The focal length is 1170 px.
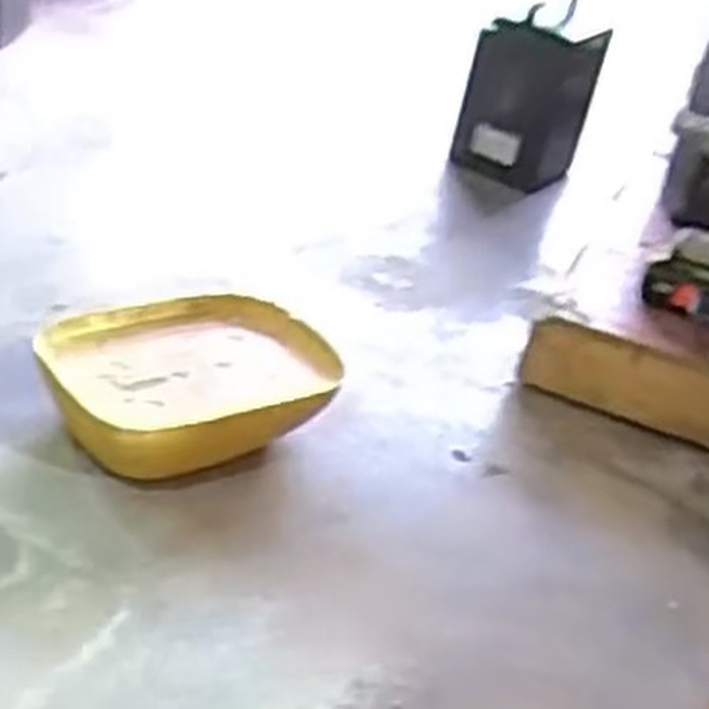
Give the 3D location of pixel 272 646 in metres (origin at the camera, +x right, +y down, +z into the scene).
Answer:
(-0.078, 0.285, 1.117)

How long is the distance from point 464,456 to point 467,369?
0.551ft

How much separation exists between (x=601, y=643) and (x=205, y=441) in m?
0.463

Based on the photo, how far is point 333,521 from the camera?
1.307 metres

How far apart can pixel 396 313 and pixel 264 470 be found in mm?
407

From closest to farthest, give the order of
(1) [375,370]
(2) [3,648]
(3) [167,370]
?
(2) [3,648], (3) [167,370], (1) [375,370]

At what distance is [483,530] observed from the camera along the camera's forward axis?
4.421 ft

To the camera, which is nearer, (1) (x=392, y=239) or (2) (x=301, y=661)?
(2) (x=301, y=661)

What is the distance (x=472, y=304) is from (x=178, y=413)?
56.0 cm

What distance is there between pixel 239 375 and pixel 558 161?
0.929 metres

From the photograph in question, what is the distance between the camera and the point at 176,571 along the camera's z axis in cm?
118.7

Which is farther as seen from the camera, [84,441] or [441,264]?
[441,264]

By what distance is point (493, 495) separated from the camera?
55.29 inches

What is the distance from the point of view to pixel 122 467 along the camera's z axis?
4.145 ft

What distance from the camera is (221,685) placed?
41.59 inches

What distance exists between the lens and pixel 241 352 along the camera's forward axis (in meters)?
1.383

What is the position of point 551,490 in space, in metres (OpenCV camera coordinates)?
(0.230, 0.165, 1.430)

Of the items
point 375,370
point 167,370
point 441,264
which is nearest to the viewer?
point 167,370

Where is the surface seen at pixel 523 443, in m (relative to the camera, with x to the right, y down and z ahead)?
(0.205, 0.113, 1.493)

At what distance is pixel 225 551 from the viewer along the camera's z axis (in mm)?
1222

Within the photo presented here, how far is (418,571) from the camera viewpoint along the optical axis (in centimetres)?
126.7

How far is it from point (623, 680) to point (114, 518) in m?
0.543

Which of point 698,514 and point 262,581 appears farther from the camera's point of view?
point 698,514
